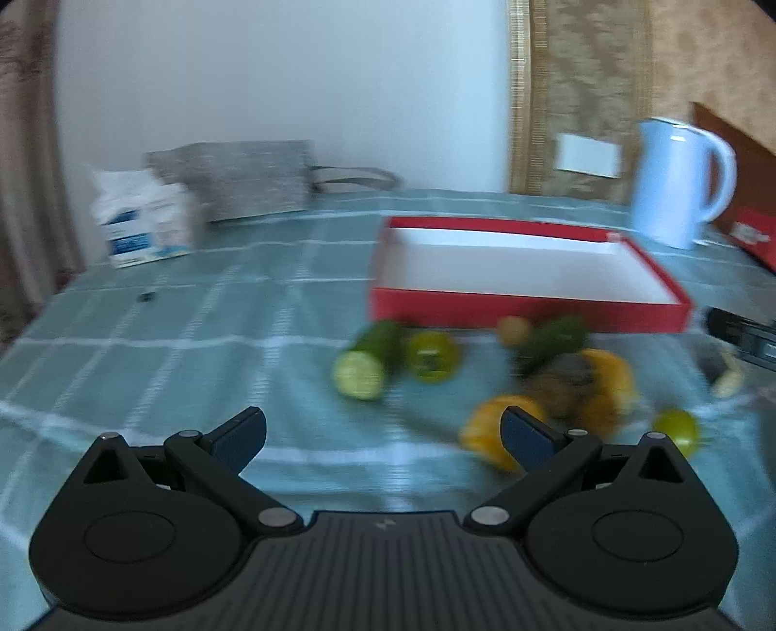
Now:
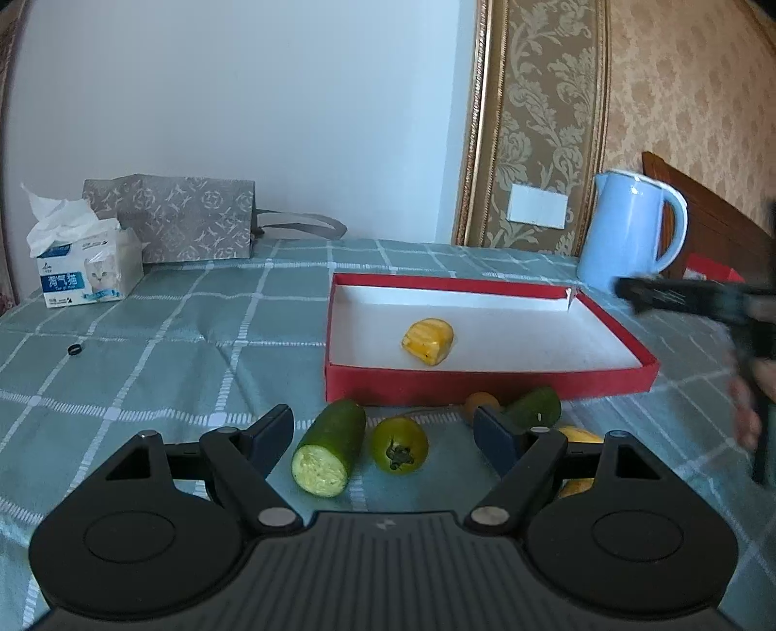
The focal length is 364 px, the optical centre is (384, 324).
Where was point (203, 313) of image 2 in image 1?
[265, 259]
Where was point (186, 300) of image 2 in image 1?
[250, 249]
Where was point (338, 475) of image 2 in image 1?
[378, 378]
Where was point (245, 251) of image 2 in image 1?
[304, 204]
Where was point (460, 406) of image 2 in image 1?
[493, 328]
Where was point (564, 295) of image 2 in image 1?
[606, 238]
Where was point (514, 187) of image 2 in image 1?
[563, 137]
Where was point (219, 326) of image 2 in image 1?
[280, 268]
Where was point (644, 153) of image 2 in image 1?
[692, 103]
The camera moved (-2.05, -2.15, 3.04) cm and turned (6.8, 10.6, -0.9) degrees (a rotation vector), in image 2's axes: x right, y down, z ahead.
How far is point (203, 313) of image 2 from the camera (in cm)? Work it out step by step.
In image 1: (265, 259)
Lens distortion: too large to triangulate
Depth by eye ≈ 35.7 cm
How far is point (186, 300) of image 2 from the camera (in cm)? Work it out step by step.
In image 1: (250, 249)
Lens distortion: too large to triangulate
Depth by eye ≈ 38.2 cm
